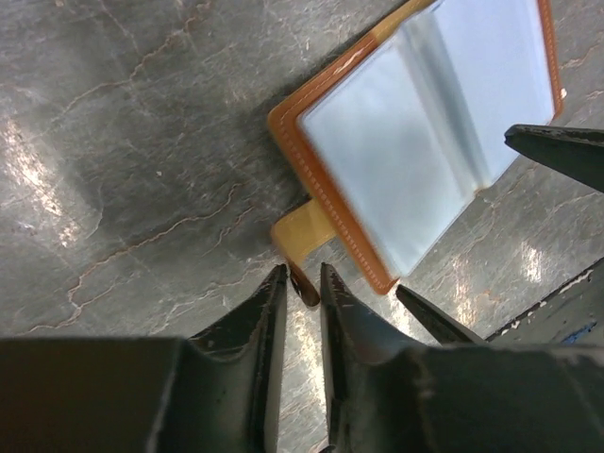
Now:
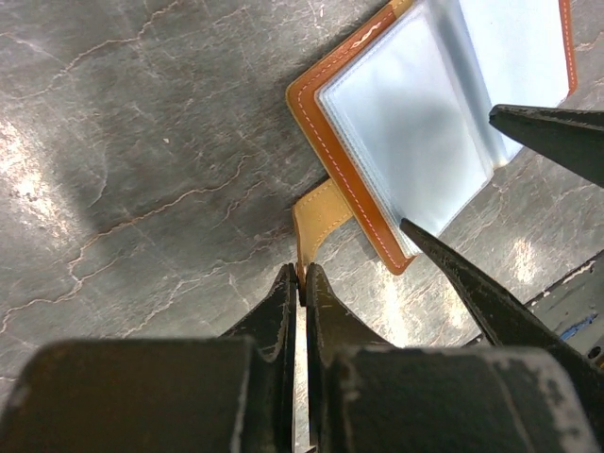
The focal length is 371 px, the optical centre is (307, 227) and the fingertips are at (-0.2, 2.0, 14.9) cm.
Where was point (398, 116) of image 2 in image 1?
[377, 140]
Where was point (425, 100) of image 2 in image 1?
[402, 124]
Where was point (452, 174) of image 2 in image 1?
[430, 198]
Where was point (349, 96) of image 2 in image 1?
[330, 119]
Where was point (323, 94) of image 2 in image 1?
[305, 119]
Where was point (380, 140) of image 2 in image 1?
[360, 163]
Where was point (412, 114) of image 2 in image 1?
[391, 138]
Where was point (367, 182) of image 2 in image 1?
[349, 204]
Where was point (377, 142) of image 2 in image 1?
[357, 166]
